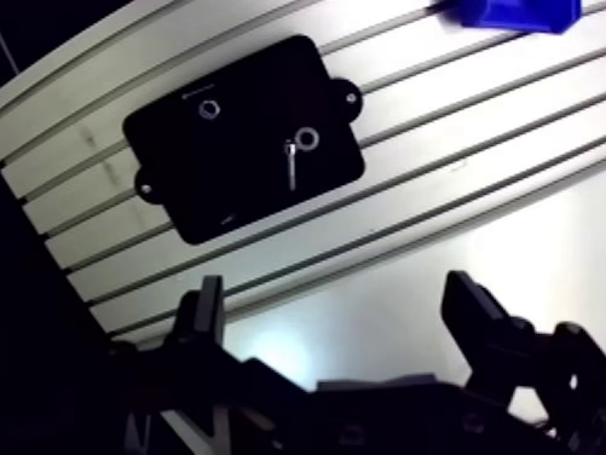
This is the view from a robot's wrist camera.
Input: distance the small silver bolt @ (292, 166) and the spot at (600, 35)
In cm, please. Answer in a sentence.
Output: The small silver bolt @ (292, 166) and the spot at (600, 35) are 38.2 cm apart.
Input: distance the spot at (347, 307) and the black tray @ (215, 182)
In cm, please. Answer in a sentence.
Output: The spot at (347, 307) and the black tray @ (215, 182) are 20.6 cm apart.
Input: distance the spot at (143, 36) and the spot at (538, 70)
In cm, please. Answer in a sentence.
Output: The spot at (143, 36) and the spot at (538, 70) are 40.7 cm apart.
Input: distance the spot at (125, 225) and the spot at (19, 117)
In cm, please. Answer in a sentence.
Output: The spot at (125, 225) and the spot at (19, 117) are 16.9 cm apart.
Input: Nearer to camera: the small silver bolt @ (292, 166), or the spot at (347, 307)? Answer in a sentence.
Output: Looking at the small silver bolt @ (292, 166) and the spot at (347, 307), the camera sits closer to the small silver bolt @ (292, 166).
